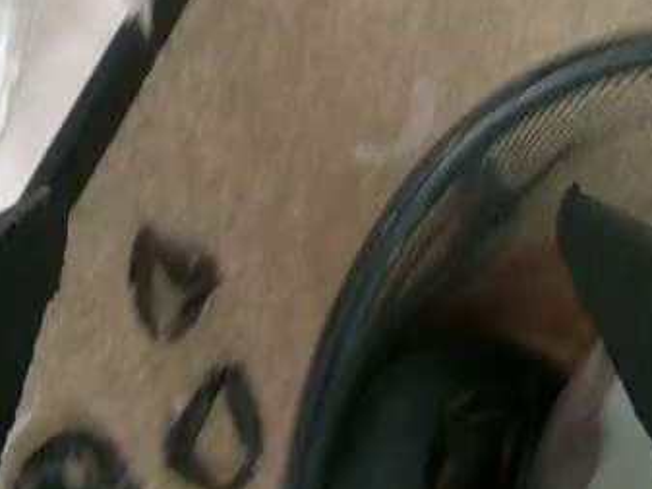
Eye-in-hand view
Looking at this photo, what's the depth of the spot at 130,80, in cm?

42.7 cm.

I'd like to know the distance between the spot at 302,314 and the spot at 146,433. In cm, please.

11.7 cm.

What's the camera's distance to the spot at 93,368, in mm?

406 mm.

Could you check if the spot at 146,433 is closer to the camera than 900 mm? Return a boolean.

True

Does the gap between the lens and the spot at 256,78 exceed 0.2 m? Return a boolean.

True

